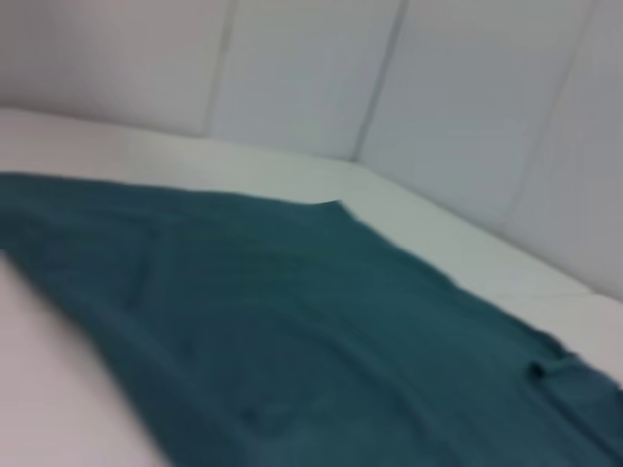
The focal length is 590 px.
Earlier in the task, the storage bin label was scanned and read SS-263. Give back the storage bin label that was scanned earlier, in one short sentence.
The scanned storage bin label was SS-263.
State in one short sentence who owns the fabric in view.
I can't tell who owns the fabric from a photo.
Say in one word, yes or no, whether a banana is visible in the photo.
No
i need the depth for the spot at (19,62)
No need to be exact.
Maybe 842 mm.
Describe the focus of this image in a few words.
Blurry and soft overall.
